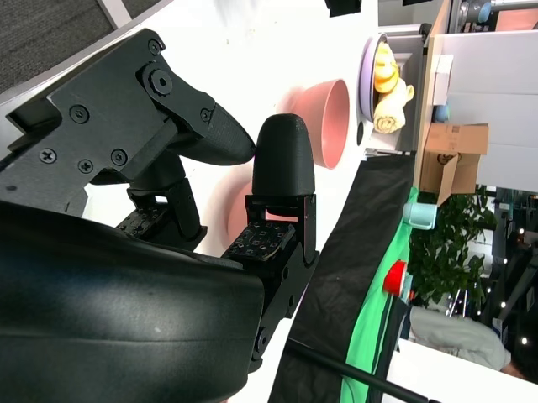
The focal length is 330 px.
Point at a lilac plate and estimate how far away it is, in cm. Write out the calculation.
Position in the image: (366, 96)
Opposite edges: (363, 115), (375, 36)
Span in pixels = sqrt((375 - 363)**2 + (115 - 36)**2) = 80 px
Real span ~ 16.0 cm
Distance from the camera = focal length * real span / span in pixels = 330 * 16.0 / 80 = 66.0 cm
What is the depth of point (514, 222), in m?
4.912
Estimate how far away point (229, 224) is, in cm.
35.7
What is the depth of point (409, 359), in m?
1.772
